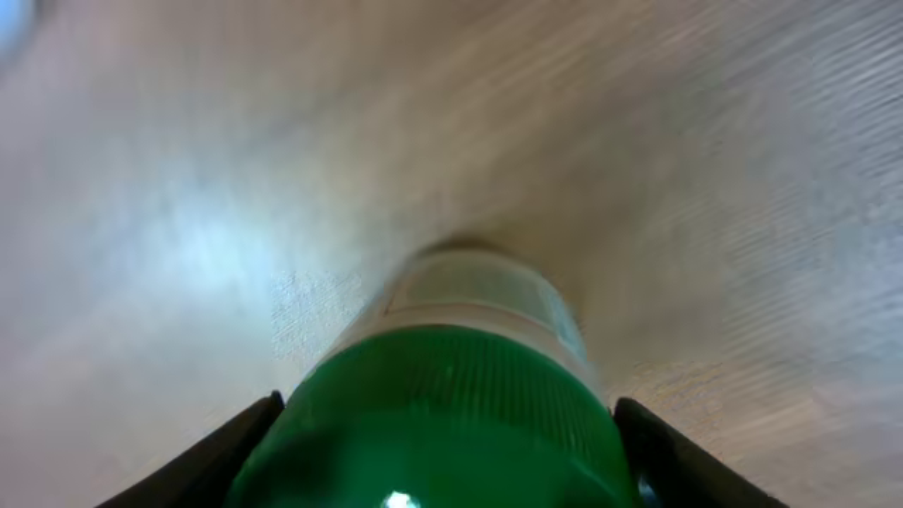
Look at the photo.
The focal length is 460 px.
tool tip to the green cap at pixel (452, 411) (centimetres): 3
